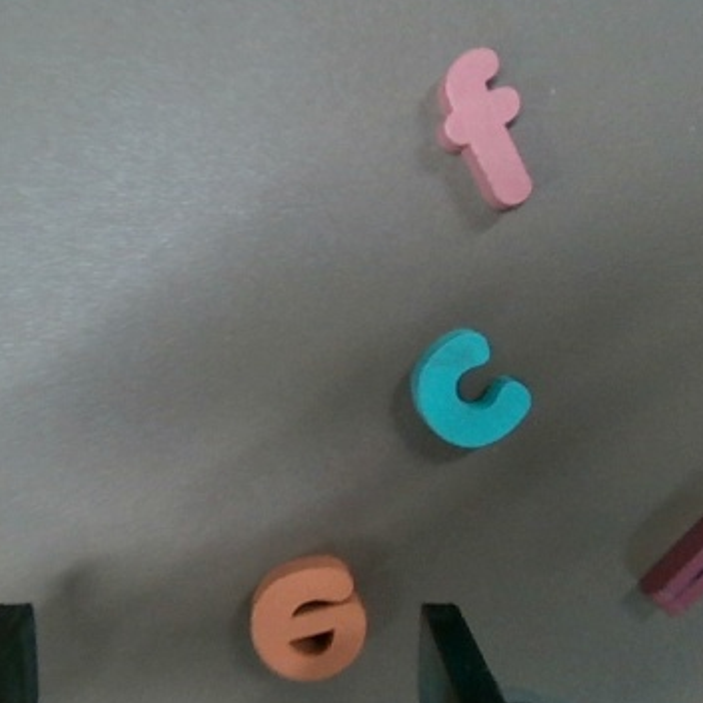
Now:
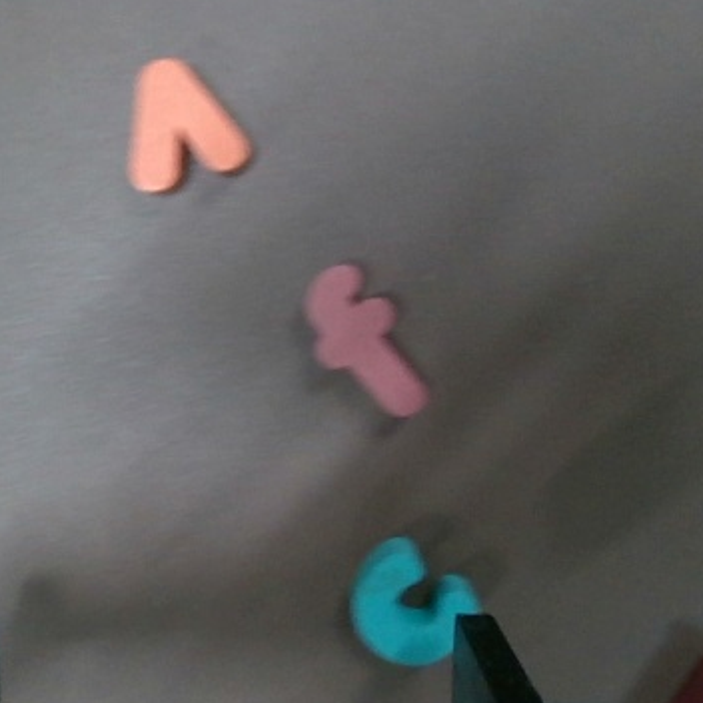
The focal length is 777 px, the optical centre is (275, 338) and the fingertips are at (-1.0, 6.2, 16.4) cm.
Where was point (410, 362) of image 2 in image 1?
[523, 154]
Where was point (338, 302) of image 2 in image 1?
[472, 84]
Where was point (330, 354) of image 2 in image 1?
[452, 132]
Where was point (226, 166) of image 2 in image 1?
out of view
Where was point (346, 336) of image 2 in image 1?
[471, 118]
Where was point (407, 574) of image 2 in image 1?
[474, 353]
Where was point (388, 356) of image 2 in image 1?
[505, 144]
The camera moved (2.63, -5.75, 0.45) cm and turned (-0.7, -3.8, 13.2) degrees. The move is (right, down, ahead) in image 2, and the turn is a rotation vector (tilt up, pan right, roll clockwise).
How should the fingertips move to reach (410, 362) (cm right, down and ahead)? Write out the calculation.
Same point in image 1: (523, 154)
Lens distortion: small
With the camera's turn undone = (523, 154) rotated by (0.7, 3.8, -13.2) degrees = (530, 81)
Disparity in y = 81 - 362 = -281 px
Pixels from centre = 81 - 338 = -257 px
Depth = (focal length · move down - pixels from centre · move ahead) / disparity = (777 · (-5.75) - (-257) · 0.45) / (-281) = (-4467.75 - (-115.65)) / (-281) = -4352.1 / (-281) = 15.5 cm
Right of the camera = (x - centre x) · depth / focal length = (410 - 275) · 15.5 / 777 = 2.7 cm
Down from the camera = (y - centre y) · depth / focal length = (362 - 338) · 15.5 / 777 = 0.5 cm
From the fingertips = (right, down, depth) - fingertips = (2.7, 0.5, 15.5) - (-1.0, 6.2, 16.4) = (3.7, -5.7, -0.9) cm
Between the fingers? no
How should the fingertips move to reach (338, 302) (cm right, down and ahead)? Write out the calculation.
Same point in image 1: (472, 84)
Lens distortion: small
With the camera's turn undone = (472, 84) rotated by (0.7, 3.8, -13.2) degrees = (462, 24)
Disparity in y = 24 - 302 = -278 px
Pixels from centre = 24 - 338 = -314 px
Depth = (focal length · move down - pixels from centre · move ahead) / disparity = (777 · (-5.75) - (-314) · 0.45) / (-278) = (-4467.75 - (-141.3)) / (-278) = -4326.45 / (-278) = 15.6 cm
Right of the camera = (x - centre x) · depth / focal length = (338 - 275) · 15.6 / 777 = 1.3 cm
Down from the camera = (y - centre y) · depth / focal length = (302 - 338) · 15.6 / 777 = -0.7 cm
From the fingertips = (right, down, depth) - fingertips = (1.3, -0.7, 15.6) - (-1.0, 6.2, 16.4) = (2.3, -6.9, -0.8) cm
Between the fingers? no
